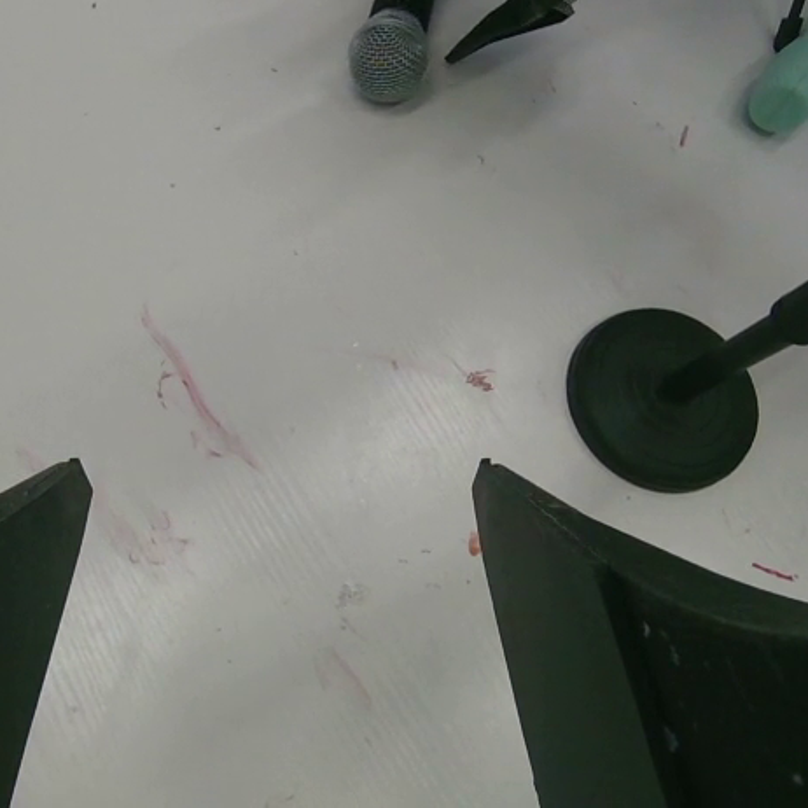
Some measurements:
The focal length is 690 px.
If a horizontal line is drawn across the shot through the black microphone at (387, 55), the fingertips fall below it.
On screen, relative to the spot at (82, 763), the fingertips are higher.
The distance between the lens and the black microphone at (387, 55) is 0.407m.
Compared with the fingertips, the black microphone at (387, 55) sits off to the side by 0.053m right.
